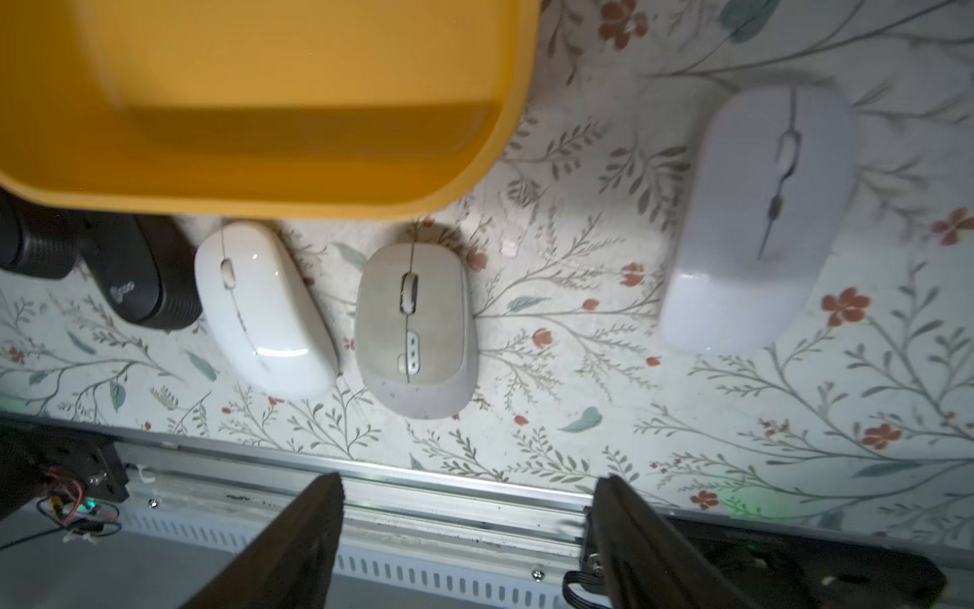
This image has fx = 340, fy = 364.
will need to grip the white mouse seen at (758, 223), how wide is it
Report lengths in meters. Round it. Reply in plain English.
From the image, the width of the white mouse seen at (758, 223) is estimated at 0.06 m.
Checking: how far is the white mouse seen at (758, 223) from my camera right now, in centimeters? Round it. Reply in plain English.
In camera coordinates, the white mouse seen at (758, 223) has a depth of 14 cm.
